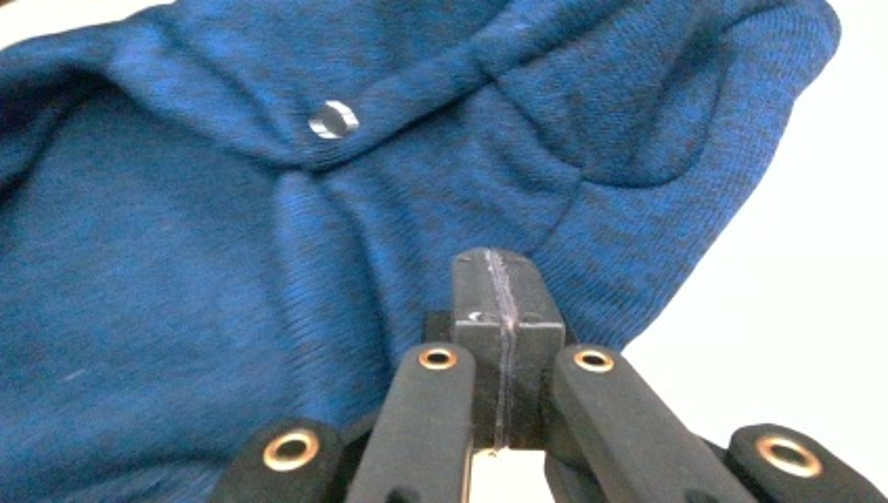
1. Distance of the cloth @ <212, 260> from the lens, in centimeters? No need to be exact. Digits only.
17
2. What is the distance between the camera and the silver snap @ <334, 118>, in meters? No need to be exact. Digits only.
0.17
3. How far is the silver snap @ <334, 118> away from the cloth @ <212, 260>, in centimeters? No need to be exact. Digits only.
7
